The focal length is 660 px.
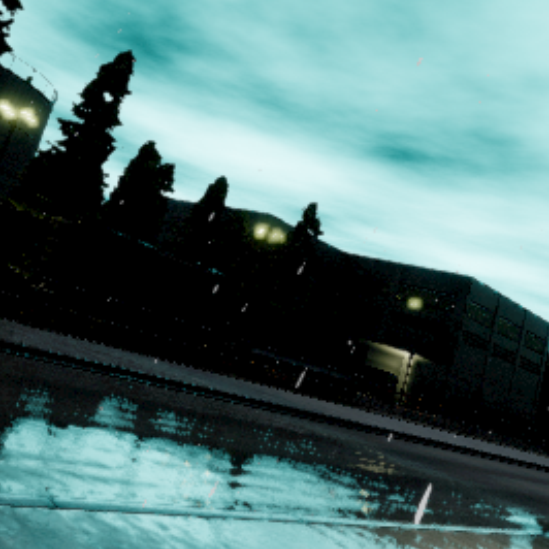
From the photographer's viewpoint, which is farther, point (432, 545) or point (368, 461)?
point (368, 461)

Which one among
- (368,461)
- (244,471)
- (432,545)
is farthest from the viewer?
(368,461)

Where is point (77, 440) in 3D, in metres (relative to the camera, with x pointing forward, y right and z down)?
(12.94, -3.89, 3.13)

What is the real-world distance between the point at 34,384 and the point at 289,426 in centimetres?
1264

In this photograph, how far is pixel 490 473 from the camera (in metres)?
37.1

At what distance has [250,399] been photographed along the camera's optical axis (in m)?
29.2

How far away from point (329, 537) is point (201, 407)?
11.8m

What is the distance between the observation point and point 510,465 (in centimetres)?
4768

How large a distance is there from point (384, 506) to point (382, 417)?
1116 inches

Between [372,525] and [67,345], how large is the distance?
14275mm

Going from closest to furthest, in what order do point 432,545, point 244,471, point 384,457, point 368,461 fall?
point 432,545, point 244,471, point 368,461, point 384,457

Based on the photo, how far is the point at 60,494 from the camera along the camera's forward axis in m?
9.72

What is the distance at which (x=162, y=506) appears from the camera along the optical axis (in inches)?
393

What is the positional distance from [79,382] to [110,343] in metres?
12.6

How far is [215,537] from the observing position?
970cm

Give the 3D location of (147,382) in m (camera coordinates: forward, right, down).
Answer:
(24.10, -4.73, 3.74)

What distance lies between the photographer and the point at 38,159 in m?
41.1

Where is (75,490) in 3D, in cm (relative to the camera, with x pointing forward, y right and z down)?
(1014, -305, 314)

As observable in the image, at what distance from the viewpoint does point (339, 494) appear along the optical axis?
57.4ft

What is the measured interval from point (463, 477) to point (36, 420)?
2200 cm

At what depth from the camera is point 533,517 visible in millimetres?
26530

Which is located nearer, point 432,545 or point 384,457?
point 432,545
